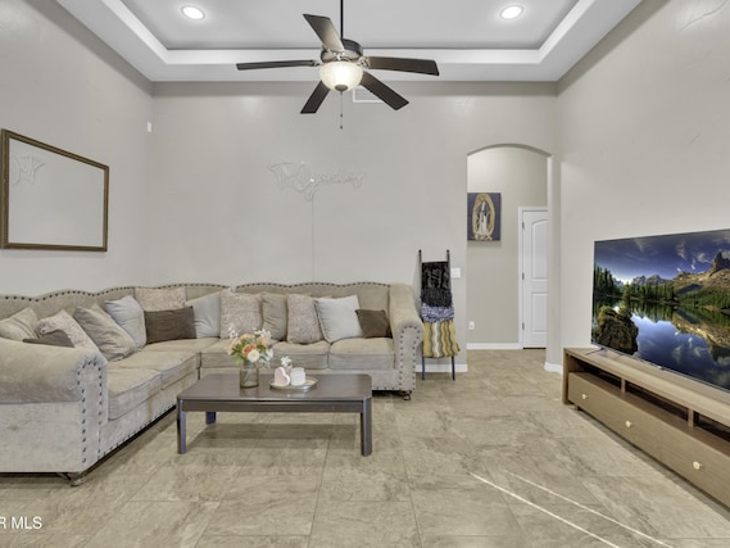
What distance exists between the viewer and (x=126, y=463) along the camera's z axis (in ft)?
8.75

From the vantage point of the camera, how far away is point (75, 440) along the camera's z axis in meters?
2.37

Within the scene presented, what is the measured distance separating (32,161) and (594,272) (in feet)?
14.6

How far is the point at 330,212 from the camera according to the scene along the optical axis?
4.86m

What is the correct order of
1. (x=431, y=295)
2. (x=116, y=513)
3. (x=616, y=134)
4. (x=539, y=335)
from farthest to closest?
(x=539, y=335) → (x=431, y=295) → (x=616, y=134) → (x=116, y=513)

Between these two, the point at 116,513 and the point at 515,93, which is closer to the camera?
the point at 116,513

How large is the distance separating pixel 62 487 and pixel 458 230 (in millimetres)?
4044

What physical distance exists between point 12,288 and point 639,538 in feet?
13.2

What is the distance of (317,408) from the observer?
2708 millimetres

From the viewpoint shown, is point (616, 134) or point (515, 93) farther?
point (515, 93)

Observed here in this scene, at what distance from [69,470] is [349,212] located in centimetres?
338

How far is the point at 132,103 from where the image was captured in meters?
4.49

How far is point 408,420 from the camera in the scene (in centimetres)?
341

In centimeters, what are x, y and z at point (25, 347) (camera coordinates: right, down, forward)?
(-188, 40, 239)

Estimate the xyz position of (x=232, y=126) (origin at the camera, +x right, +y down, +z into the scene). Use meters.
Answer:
(-1.48, -1.65, 4.84)

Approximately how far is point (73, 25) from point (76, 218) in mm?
1607

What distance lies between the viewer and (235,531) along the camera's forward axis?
1985mm

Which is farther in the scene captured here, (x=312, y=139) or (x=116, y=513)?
(x=312, y=139)

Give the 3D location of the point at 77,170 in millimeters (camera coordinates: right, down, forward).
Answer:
(-2445, -885, 3687)

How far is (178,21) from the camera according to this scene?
3924 millimetres

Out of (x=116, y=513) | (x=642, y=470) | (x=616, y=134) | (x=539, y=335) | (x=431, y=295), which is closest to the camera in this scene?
(x=116, y=513)

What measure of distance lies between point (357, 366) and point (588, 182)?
2809mm

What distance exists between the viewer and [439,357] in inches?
179
